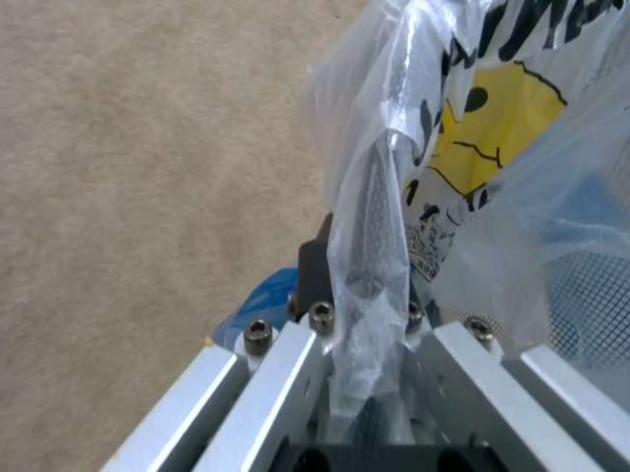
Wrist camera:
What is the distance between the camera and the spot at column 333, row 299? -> The camera is separated from the spot at column 333, row 299 by 0.105 metres.
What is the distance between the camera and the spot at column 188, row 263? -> The camera is separated from the spot at column 188, row 263 by 0.461 metres.
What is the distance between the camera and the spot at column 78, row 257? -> The camera is separated from the spot at column 78, row 257 by 0.415 metres.
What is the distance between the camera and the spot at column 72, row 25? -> The camera is separated from the spot at column 72, row 25 by 0.483 metres.
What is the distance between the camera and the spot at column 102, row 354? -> The camera is separated from the spot at column 102, row 354 by 0.395 metres.
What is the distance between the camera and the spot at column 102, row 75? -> The camera is separated from the spot at column 102, row 75 by 0.482 metres.
